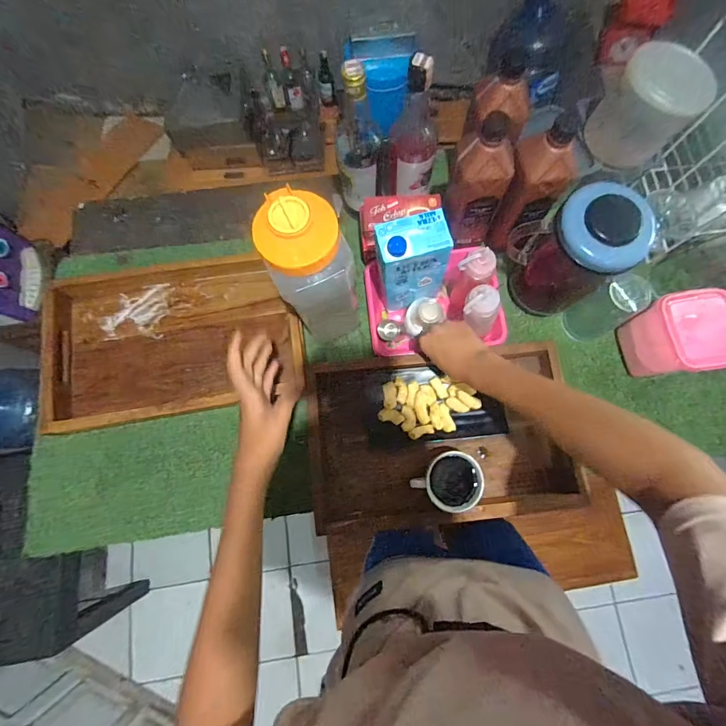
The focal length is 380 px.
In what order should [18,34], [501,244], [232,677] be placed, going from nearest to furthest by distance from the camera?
[232,677], [501,244], [18,34]

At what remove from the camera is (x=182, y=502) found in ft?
2.061

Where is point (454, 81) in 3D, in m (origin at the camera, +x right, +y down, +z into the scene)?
(0.401, -1.225, 1.602)

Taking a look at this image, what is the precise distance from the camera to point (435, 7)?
1395 mm

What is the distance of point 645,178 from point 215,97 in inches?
61.90

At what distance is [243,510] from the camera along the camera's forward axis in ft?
1.388

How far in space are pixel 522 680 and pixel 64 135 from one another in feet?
7.869

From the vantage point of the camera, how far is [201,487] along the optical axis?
64.2cm

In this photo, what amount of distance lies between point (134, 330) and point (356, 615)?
56.7 centimetres

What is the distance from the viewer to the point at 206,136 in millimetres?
1627

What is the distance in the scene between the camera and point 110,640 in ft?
4.980

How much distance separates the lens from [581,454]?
0.361 meters

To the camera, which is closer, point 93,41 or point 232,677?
point 232,677

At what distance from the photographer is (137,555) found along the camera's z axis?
1643 millimetres

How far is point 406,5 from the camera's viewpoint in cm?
133.8

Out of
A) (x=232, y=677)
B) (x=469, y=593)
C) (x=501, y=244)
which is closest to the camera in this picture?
(x=232, y=677)

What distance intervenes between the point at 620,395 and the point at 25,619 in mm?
1742

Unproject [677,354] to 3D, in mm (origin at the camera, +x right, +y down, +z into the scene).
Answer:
(440, -13, 515)

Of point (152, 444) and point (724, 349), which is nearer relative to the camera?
point (724, 349)

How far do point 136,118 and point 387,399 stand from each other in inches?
80.43

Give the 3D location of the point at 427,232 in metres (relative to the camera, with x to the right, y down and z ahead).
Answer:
(0.084, -0.167, 0.482)

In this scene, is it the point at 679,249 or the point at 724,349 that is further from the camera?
the point at 679,249
